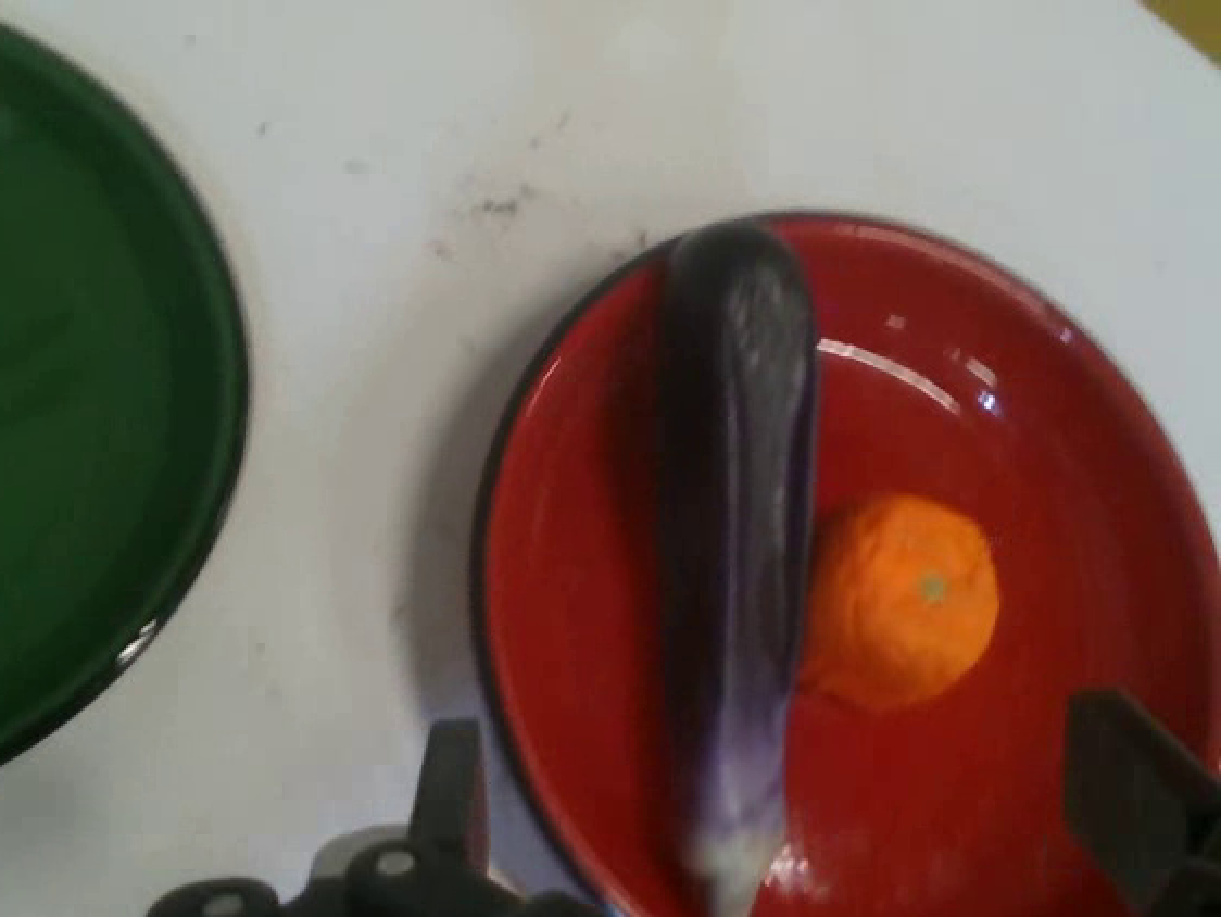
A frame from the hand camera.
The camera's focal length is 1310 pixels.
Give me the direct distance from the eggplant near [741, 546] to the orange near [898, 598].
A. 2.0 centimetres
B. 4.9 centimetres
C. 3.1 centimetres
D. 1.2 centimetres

B

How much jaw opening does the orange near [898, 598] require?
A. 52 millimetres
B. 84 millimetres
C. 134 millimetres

A

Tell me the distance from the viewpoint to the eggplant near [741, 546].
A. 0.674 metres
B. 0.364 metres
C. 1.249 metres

B

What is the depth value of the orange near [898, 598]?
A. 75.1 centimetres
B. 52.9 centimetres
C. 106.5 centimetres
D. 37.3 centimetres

D

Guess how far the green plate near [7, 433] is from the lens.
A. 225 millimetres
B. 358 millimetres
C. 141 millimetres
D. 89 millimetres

B

